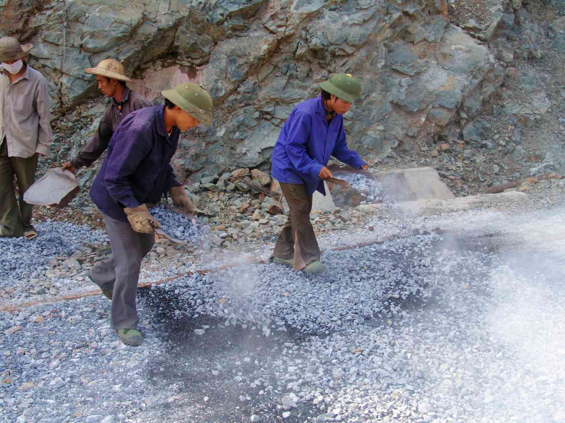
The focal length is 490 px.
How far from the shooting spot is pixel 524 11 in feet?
37.3

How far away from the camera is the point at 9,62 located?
5141mm

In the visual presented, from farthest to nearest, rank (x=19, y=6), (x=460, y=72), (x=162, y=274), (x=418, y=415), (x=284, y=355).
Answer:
(x=460, y=72)
(x=19, y=6)
(x=162, y=274)
(x=284, y=355)
(x=418, y=415)

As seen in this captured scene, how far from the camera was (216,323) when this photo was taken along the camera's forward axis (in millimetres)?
3879

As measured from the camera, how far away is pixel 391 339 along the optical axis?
362cm

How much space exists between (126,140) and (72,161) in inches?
67.1

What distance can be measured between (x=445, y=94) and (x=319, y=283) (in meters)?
6.25

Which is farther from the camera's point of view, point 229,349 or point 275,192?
point 275,192

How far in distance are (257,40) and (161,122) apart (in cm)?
544

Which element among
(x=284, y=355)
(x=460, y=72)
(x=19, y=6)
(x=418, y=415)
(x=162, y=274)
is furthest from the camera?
(x=460, y=72)

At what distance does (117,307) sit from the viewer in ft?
11.8

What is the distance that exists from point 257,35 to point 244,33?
0.22 meters

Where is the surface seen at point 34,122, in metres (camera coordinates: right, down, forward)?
(-2.76, -1.00, 5.43)

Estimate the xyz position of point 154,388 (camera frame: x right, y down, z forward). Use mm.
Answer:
(-809, 1125, 3080)

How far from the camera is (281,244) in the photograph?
4.97 m

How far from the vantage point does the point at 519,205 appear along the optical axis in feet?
23.4

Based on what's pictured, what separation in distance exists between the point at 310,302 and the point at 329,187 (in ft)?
12.5

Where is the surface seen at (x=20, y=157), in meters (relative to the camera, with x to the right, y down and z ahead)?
(-2.91, -0.60, 5.41)

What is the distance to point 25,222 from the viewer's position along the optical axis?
5645 millimetres

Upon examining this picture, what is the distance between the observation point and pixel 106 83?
4645 mm

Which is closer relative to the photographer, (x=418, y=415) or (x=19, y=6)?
(x=418, y=415)

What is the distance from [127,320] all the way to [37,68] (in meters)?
5.63

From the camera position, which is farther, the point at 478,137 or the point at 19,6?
the point at 478,137
